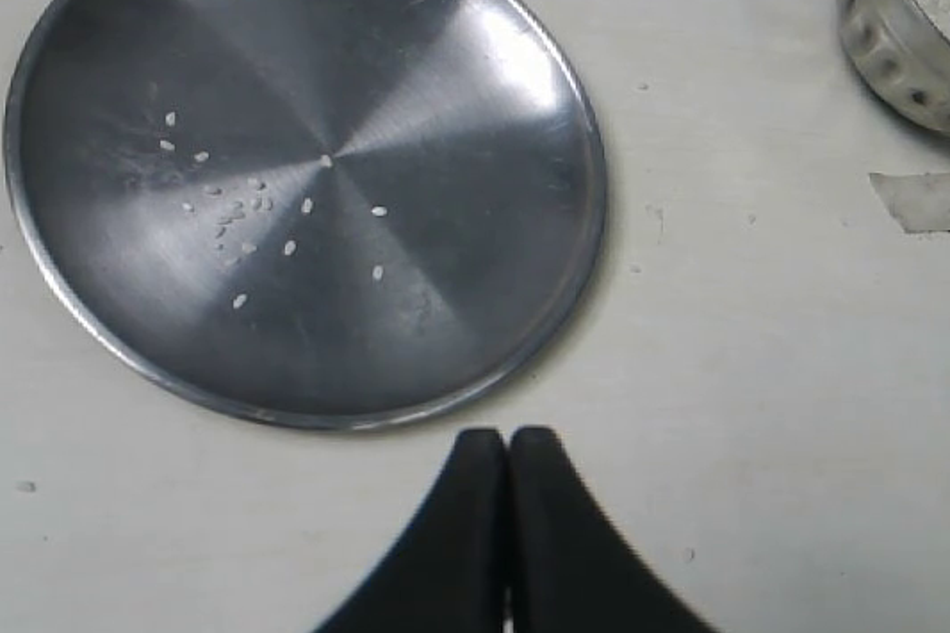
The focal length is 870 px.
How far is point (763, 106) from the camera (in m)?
0.386
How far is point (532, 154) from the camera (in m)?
0.329
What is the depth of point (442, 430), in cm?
28.5
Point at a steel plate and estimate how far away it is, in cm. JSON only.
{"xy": [307, 163], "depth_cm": 30.6}
